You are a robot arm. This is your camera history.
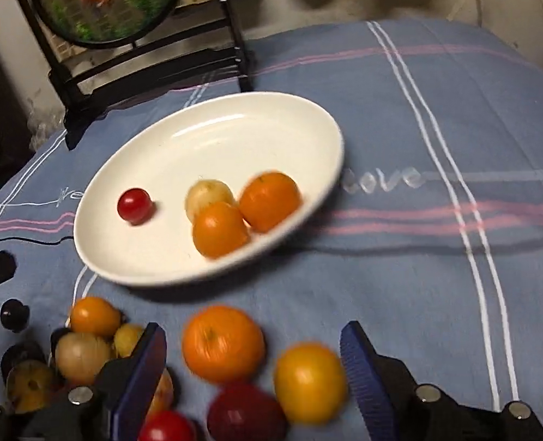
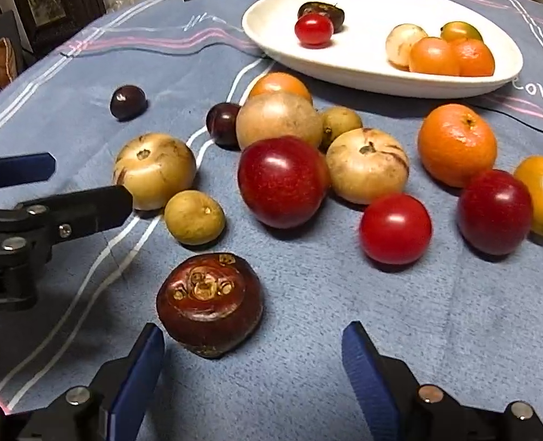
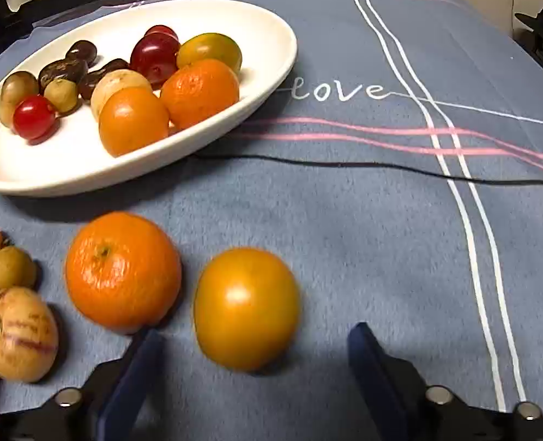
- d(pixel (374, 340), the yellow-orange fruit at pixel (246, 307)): 4.2 centimetres
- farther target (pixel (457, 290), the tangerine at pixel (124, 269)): Pixel (457, 290)
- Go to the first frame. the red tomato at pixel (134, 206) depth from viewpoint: 27.8 centimetres
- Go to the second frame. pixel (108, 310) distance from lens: 13.6 centimetres
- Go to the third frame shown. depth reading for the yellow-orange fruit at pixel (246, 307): 9.4 centimetres
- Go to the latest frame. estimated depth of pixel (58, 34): 34.0 centimetres
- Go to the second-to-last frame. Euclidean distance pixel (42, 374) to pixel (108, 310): 4.6 centimetres
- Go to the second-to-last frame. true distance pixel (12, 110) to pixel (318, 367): 43.0 centimetres
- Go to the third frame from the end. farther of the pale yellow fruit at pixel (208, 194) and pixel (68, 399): The pale yellow fruit at pixel (208, 194)
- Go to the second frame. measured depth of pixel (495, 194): 11.9 centimetres
